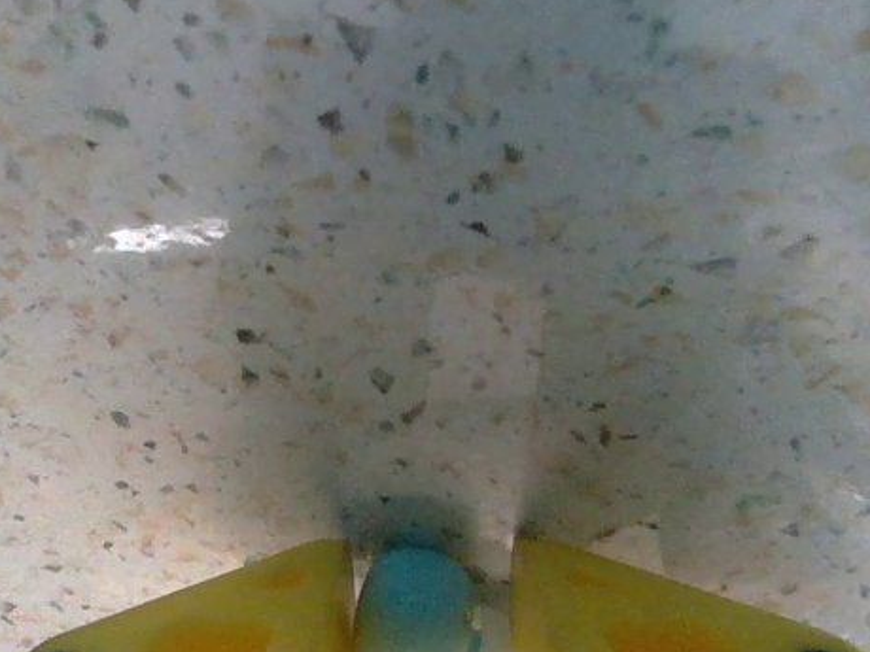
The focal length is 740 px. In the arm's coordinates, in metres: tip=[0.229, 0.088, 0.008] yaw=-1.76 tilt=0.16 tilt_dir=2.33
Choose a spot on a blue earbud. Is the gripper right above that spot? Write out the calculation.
Blue earbud: pixel (415, 626)
Going straight down, the gripper lands at: (431, 577)
Offset right in the picture ≈ -0.001 m
Offset up in the picture ≈ 0.005 m, after correcting for the viewing angle (in raw pixels, the point is below the landing spot)
Picture right, in the arm's axes = (cos(yaw), sin(yaw)) = (cos(-1.76), sin(-1.76)) = (-0.188, -0.982)
Picture up, in the arm's axes = (-sin(yaw), cos(yaw)) = (0.982, -0.188)
Move = offset right * picture right + offset up * picture up = -0.001 * (-0.188, -0.982) + 0.005 * (0.982, -0.188) = (0.005, 0.000) m
New position = tip + move = (0.229, 0.088) + (0.005, 0.000) = (0.234, 0.088) m
Distance to move = sqrt(0.005^2 + 0.000^2) = 0.005 m
Lined up (within 0.02 m)? 0.005 < 0.02, so yes
